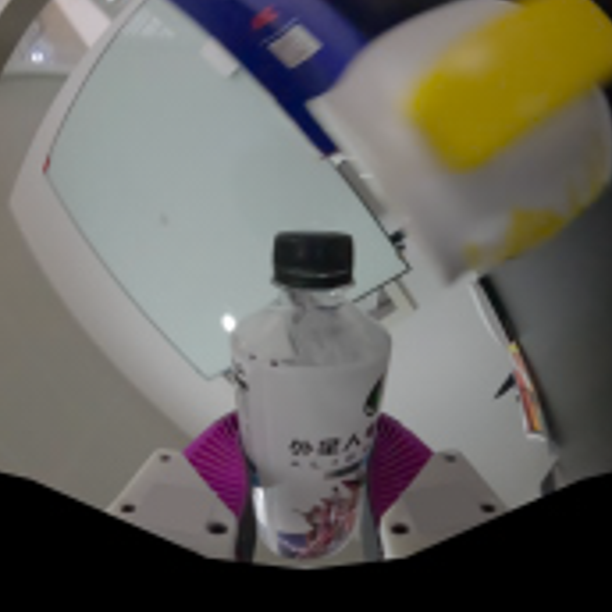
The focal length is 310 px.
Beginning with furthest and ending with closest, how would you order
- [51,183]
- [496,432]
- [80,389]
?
[496,432] → [80,389] → [51,183]

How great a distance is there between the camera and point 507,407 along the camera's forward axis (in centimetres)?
156.0

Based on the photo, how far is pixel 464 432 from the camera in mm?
1668

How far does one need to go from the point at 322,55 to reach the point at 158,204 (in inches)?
31.79

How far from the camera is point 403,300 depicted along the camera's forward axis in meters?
1.31

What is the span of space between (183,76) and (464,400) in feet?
6.37

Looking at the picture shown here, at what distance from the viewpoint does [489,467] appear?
186.3cm

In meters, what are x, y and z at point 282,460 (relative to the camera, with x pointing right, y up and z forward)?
(-0.008, -0.056, 0.102)

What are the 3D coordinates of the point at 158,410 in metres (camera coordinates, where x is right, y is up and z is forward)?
(-1.004, -0.730, 1.874)

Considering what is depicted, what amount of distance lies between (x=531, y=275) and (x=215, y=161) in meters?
0.79

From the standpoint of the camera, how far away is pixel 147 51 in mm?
593

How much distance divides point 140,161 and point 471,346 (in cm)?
160.9

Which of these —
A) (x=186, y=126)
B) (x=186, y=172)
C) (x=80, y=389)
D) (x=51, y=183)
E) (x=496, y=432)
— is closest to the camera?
(x=186, y=126)

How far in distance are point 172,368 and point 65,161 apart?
4.099 feet

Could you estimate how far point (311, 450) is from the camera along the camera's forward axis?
0.321ft

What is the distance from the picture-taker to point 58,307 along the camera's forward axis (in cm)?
152.7

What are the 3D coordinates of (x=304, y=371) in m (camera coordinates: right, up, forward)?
(-0.001, -0.019, 0.088)

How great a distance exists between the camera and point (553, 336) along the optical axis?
24.1cm

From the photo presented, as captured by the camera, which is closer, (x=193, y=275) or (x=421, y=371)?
(x=193, y=275)

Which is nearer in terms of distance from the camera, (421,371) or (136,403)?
(421,371)

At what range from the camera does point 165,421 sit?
1.87 m

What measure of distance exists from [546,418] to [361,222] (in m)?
0.63

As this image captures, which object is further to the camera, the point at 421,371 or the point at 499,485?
the point at 499,485
